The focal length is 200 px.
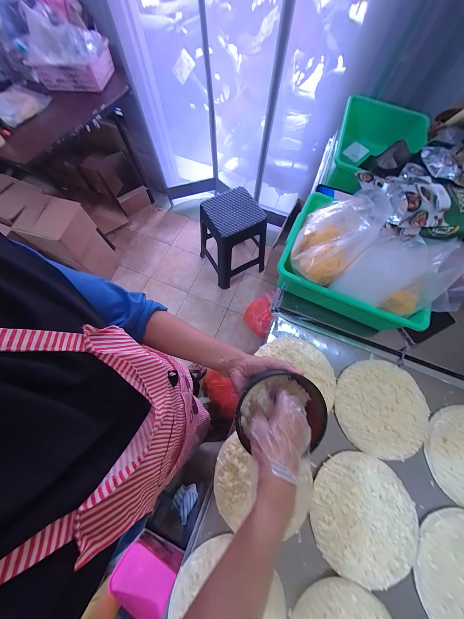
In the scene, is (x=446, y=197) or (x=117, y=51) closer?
(x=446, y=197)

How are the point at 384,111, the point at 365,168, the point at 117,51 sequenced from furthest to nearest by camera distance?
the point at 117,51 → the point at 384,111 → the point at 365,168

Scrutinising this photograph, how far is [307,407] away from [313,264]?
1.004ft

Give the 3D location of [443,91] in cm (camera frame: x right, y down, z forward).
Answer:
(77.1, -79.5, 74.1)

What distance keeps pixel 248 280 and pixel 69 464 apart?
136.0cm

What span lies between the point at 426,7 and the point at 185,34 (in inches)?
80.12

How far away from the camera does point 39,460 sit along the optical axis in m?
0.147

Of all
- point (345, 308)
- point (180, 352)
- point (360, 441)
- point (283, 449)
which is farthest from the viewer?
point (345, 308)

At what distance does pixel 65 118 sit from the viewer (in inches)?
39.16

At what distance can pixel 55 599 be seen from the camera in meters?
0.133

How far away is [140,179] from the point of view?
5.654 ft

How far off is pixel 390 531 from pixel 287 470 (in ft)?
1.239

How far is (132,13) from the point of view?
1.179m

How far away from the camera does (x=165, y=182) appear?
156.7 centimetres

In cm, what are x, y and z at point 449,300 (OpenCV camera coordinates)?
(50.2, -2.0, 47.0)

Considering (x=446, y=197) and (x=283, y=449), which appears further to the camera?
(x=446, y=197)

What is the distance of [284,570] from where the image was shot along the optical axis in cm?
39.0

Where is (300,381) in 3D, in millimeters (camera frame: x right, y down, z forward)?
(121, 127, 359)

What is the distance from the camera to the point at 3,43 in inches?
37.22

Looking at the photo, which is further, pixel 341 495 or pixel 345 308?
pixel 345 308

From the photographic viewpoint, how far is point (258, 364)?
0.373 metres

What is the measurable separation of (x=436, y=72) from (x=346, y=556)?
59.27 inches

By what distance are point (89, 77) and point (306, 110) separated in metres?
1.784
